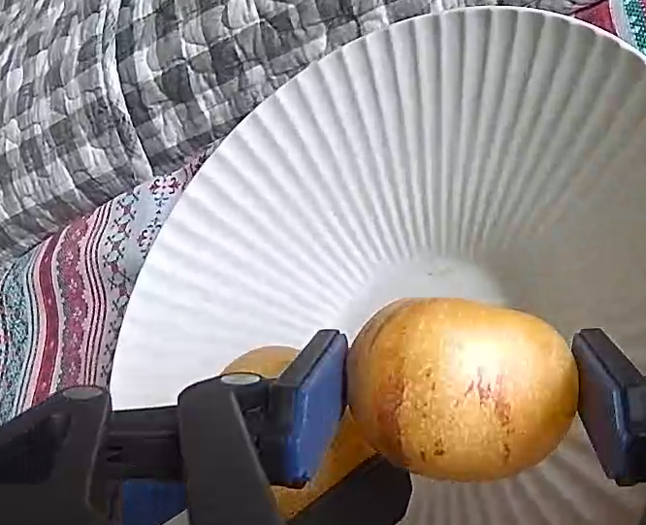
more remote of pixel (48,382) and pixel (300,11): Pixel (48,382).
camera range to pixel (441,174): 0.231 m.
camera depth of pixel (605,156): 0.181 m.
